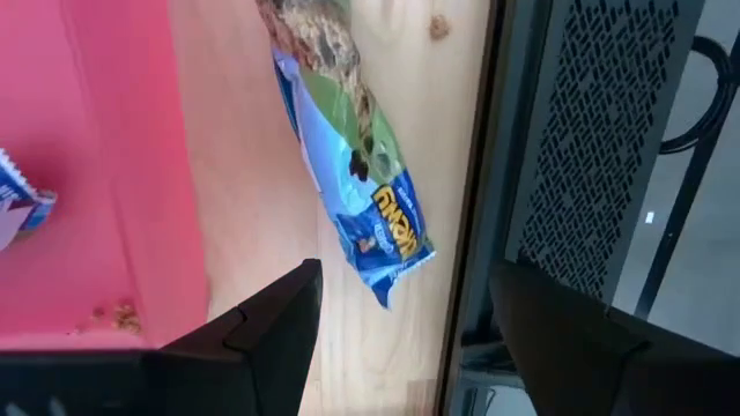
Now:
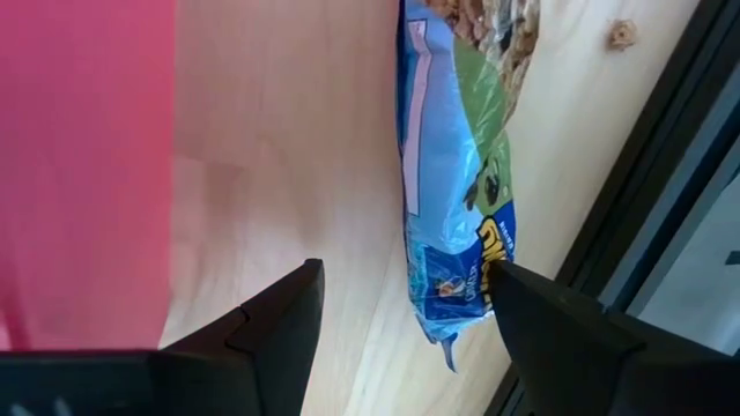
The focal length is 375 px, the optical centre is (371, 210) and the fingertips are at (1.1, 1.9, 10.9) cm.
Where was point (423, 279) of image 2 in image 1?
[347, 241]
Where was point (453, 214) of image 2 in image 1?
[343, 185]
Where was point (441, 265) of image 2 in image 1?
[352, 227]
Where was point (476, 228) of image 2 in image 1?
[371, 194]
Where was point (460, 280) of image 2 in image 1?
[370, 236]
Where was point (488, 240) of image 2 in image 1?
[382, 203]
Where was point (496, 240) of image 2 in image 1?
[391, 202]
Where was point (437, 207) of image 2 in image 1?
[330, 183]
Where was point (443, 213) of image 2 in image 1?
[335, 185]
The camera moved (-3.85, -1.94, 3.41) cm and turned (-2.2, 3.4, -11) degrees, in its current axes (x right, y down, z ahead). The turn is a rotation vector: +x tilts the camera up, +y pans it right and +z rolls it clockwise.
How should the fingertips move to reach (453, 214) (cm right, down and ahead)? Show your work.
Match in image 1: (343, 185)
Lens distortion: small
Corrected for the turn = (343, 185) rotated by (2.2, -3.4, 11) degrees = (327, 163)
Parallax in x = 327 - 453 = -126 px
Pixels from centre = 327 - 371 = -44 px
Depth = (focal length * move right - pixels from centre * move ahead) / parallax = (375 * (-3.85) - (-44) * 3.41) / (-126) = (-1443.75 - (-150.04)) / (-126) = -1293.71 / (-126) = 10.3 cm
Right of the camera = (x - centre x) * depth / focal length = (453 - 371) * 10.3 / 375 = 2.3 cm
Down from the camera = (y - centre y) * depth / focal length = (214 - 210) * 10.3 / 375 = 0.1 cm
From the fingertips = (right, down, depth) - fingertips = (2.3, 0.1, 10.3) - (1.1, 1.9, 10.9) = (1.2, -1.8, -0.6) cm
Would closing now pinch that exact spot? no
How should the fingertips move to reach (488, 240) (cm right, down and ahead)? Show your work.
Match in image 1: (382, 203)
Lens distortion: small
Corrected for the turn = (382, 203) rotated by (2.2, -3.4, 11) degrees = (362, 189)
Parallax in x = 362 - 488 = -126 px
Pixels from centre = 362 - 371 = -9 px
Depth = (focal length * move right - pixels from centre * move ahead) / parallax = (375 * (-3.85) - (-9) * 3.41) / (-126) = (-1443.75 - (-30.69)) / (-126) = -1413.06 / (-126) = 11.2 cm
Right of the camera = (x - centre x) * depth / focal length = (488 - 371) * 11.2 / 375 = 3.5 cm
Down from the camera = (y - centre y) * depth / focal length = (240 - 210) * 11.2 / 375 = 0.9 cm
From the fingertips = (right, down, depth) - fingertips = (3.5, 0.9, 11.2) - (1.1, 1.9, 10.9) = (2.4, -1.0, 0.3) cm
Would closing now pinch that exact spot? maybe
